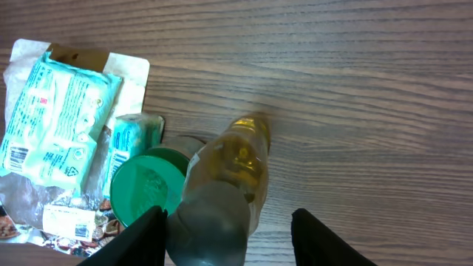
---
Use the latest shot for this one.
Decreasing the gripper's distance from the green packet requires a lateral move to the left.
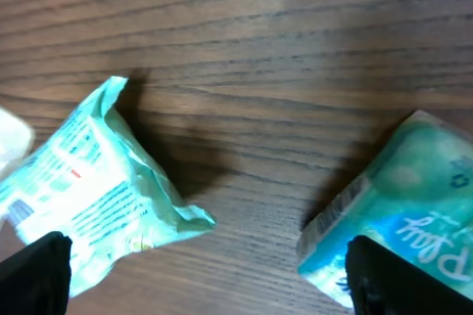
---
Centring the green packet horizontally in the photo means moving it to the left.
